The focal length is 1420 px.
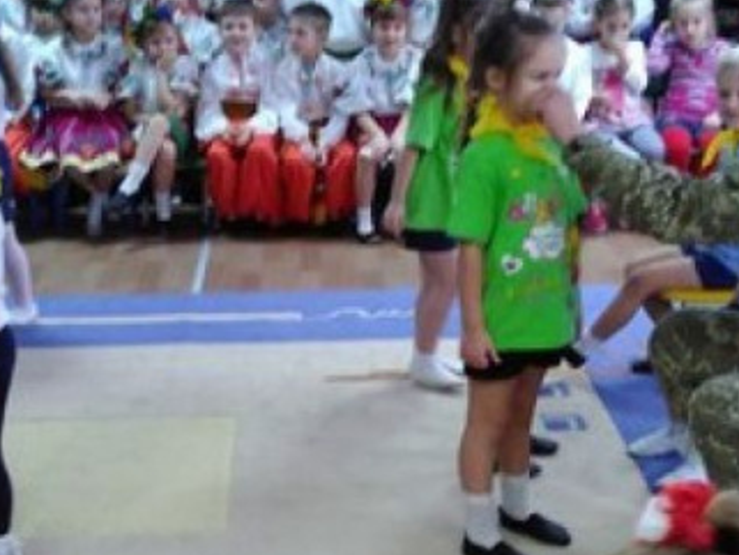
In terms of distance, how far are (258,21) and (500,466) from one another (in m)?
3.60

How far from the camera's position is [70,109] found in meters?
6.26

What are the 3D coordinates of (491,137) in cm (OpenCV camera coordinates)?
(25, -29, 294)

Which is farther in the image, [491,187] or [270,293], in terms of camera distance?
[270,293]

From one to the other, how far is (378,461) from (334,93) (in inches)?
114

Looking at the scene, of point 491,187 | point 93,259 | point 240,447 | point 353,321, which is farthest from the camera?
point 93,259

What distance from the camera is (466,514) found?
10.9ft

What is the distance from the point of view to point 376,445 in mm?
3868

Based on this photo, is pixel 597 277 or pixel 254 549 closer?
pixel 254 549

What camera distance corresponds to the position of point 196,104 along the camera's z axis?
6.38 m

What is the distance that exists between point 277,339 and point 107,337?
1.93 ft

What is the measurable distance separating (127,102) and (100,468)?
291 cm

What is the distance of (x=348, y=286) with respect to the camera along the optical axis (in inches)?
214

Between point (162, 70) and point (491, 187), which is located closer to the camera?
point (491, 187)

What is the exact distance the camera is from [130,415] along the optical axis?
408 cm

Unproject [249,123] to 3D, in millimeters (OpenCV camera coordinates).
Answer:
(-530, -680, 6278)

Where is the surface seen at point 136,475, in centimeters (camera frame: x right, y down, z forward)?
(-61, 52, 368)

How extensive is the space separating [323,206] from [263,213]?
262 millimetres

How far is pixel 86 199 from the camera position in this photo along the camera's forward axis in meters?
6.50

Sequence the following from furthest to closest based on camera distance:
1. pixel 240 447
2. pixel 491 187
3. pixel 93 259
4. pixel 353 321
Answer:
pixel 93 259, pixel 353 321, pixel 240 447, pixel 491 187

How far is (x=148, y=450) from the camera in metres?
3.84

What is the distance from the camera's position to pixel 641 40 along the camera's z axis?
6916 millimetres

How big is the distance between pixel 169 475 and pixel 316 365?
2.94 feet
